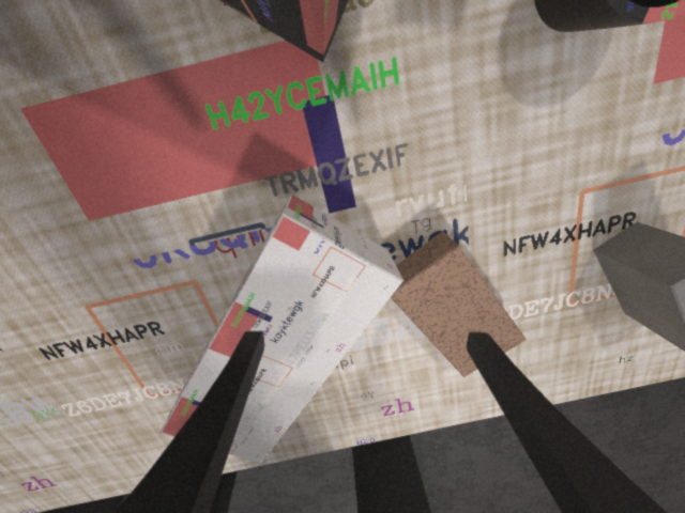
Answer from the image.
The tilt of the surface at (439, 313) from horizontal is 0°.
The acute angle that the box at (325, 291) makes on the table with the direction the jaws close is 59°.
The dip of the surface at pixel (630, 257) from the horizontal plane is 90°.
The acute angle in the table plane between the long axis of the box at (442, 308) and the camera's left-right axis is 50°.
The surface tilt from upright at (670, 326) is 0°.
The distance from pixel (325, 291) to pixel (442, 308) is 7.1 cm.
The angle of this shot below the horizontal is 66°.
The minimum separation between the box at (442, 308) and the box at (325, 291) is 0.7 cm.
